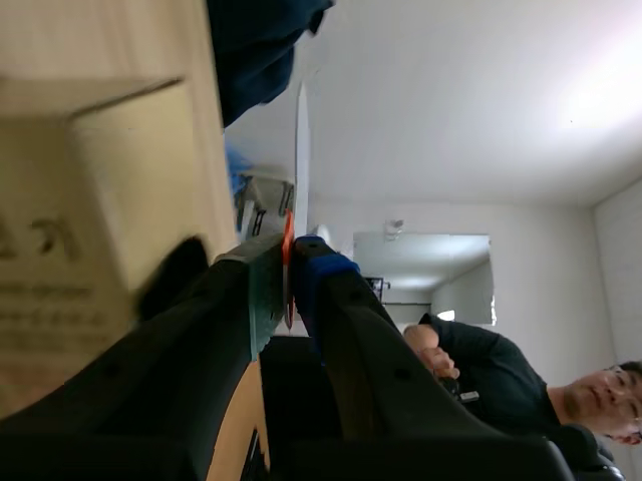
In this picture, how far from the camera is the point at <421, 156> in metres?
1.92 m, roughly.
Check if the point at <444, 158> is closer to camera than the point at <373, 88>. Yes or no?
no
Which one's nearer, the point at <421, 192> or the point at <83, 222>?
It's the point at <83, 222>.
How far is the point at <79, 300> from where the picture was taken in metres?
Maybe 0.18 m.
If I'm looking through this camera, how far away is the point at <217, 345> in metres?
Around 0.08 m.
